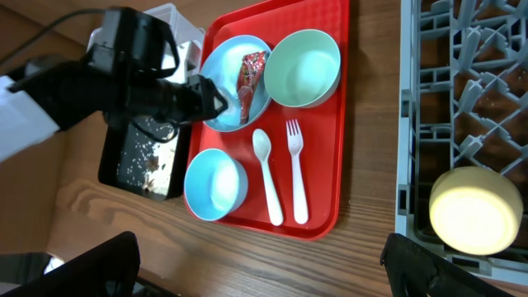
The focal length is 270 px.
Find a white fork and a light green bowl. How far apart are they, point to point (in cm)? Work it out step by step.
White fork: at (295, 143), depth ≈ 41.8 cm
Light green bowl: at (303, 64), depth ≈ 43.5 cm
Gap across the image ≈ 13.0 cm
Depth gap = 43.5 - 41.8 = 1.7 cm
Distance = √(gap across the image² + depth gap²) = √(13.0² + 1.7²) = 13.1 cm
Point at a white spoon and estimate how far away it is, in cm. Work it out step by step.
Position in the image: (261, 139)
Edges: (259, 128), (275, 224)
Span in pixels = √((275 - 259)² + (224 - 128)²) = 97 px
True span ≈ 15.8 cm
Depth = focal length × true span / span in pixels = 270 × 15.8 / 97 = 44.0 cm
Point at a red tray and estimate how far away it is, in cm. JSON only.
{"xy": [270, 20], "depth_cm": 49.3}
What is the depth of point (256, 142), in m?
0.452
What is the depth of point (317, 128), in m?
0.410
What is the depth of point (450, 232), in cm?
22.6
